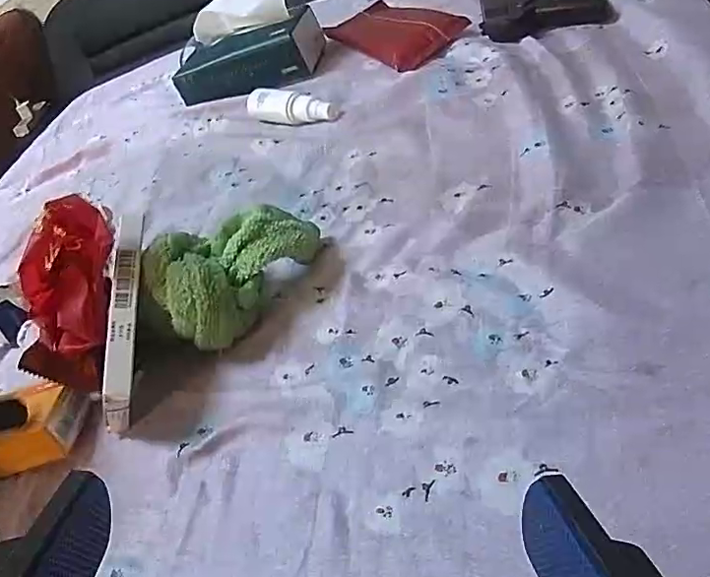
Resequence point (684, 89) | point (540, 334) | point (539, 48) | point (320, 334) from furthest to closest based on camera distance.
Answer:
1. point (539, 48)
2. point (684, 89)
3. point (320, 334)
4. point (540, 334)

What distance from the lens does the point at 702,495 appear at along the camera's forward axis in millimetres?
184

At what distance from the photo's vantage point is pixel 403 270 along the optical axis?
0.33 meters

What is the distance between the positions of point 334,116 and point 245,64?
15.3 cm

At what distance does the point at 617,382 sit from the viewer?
23.2 centimetres

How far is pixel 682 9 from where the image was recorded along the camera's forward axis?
1.405 feet

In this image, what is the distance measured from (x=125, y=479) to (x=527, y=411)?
20.1cm

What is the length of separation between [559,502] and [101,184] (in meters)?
0.58

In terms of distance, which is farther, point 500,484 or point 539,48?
point 539,48

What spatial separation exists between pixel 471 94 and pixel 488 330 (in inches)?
9.27

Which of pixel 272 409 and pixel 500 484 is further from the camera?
pixel 272 409

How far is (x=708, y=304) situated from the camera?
239mm

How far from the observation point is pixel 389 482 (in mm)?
238

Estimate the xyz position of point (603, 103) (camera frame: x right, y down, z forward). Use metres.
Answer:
(0.167, -0.124, 0.369)

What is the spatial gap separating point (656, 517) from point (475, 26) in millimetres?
475

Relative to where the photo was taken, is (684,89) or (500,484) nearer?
(500,484)

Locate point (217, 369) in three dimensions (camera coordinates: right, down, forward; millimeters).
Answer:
(-75, 44, 321)

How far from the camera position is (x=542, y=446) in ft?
0.74

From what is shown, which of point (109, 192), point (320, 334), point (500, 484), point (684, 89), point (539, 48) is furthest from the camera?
point (109, 192)

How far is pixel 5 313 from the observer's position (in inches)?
15.83

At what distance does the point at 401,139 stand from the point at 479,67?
109 millimetres

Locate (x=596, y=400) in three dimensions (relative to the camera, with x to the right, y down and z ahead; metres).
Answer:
(0.099, 0.045, 0.231)

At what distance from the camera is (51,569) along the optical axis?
3.29 inches
